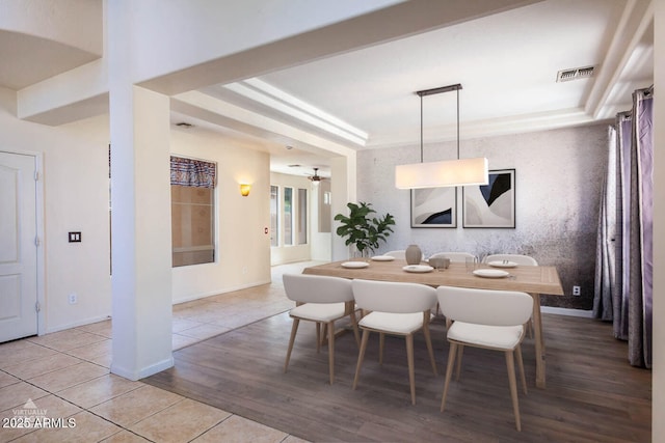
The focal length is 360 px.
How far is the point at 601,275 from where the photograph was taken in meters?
4.16

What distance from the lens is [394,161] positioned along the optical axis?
225 inches

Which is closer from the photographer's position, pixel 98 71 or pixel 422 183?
pixel 98 71

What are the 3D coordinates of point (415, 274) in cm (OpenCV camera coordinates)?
(71, 45, 310)

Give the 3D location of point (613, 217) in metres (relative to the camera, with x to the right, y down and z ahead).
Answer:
(3.06, -0.05, 3.95)

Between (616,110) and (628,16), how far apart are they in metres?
1.99

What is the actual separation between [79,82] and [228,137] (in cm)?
260

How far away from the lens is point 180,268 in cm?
538

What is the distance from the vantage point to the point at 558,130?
14.9 feet

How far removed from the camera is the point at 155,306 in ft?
9.32

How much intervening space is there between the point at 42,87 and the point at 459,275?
4.27 meters

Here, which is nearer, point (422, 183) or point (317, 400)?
point (317, 400)

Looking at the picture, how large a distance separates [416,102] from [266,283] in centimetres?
428

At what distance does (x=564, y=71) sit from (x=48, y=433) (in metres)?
4.75

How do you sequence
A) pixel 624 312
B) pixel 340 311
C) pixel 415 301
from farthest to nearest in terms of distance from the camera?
1. pixel 624 312
2. pixel 340 311
3. pixel 415 301

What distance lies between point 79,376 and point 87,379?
0.38 ft

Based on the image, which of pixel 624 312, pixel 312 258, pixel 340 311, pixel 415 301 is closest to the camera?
pixel 415 301

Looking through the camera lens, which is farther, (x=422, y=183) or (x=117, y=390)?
(x=422, y=183)

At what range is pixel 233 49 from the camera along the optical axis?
2229 mm

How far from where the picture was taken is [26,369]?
297cm

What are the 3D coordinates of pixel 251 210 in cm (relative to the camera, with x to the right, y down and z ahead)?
(-147, -21, 659)

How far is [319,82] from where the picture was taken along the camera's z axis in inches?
140

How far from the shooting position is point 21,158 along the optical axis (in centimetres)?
373
